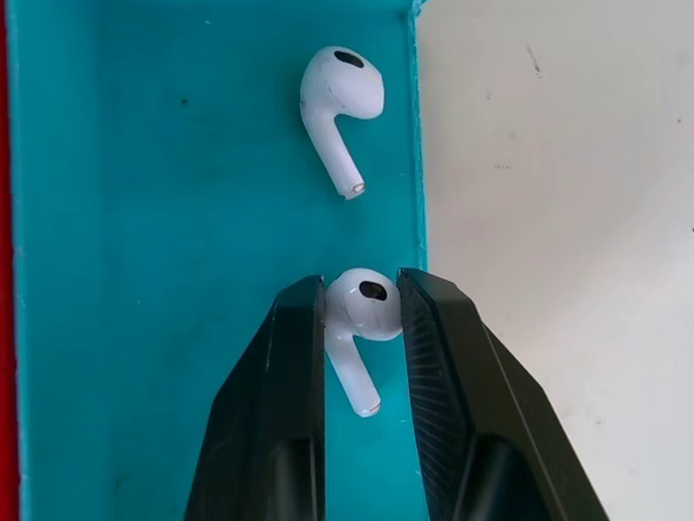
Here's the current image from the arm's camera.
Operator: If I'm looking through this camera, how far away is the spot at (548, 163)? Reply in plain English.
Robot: The camera is 6 inches from the spot at (548, 163).
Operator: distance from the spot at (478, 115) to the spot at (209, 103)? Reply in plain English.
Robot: Close to 3 inches.
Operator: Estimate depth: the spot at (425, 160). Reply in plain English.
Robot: 5 inches.
